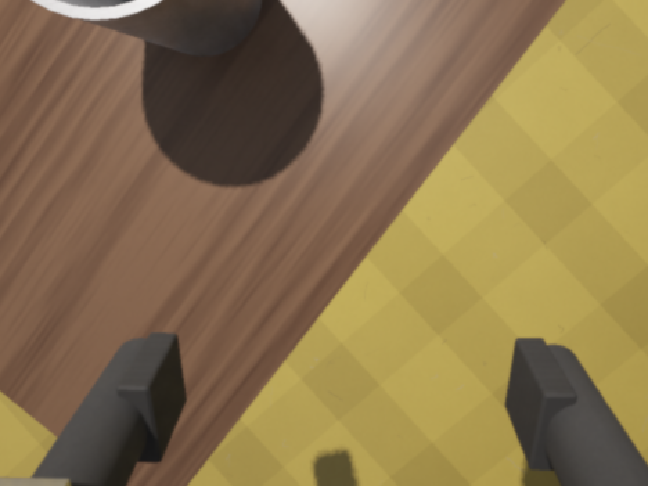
What's the distance from my viewpoint to the surface at (x=461, y=360)?
22.5 centimetres.
What distance is the surface at (x=129, y=58) from the camera at?
23.0 centimetres.
Straight-line distance, the surface at (x=482, y=392) to the surface at (x=421, y=74)?
14.0 centimetres.
Can you tell if the surface at (x=536, y=292) is more than 17 centimetres away from the camera? True or false?
True.
distance camera the surface at (x=3, y=87)
23.9 centimetres.
Could you estimate how far the surface at (x=482, y=392) is from the camera?
22.5 centimetres.
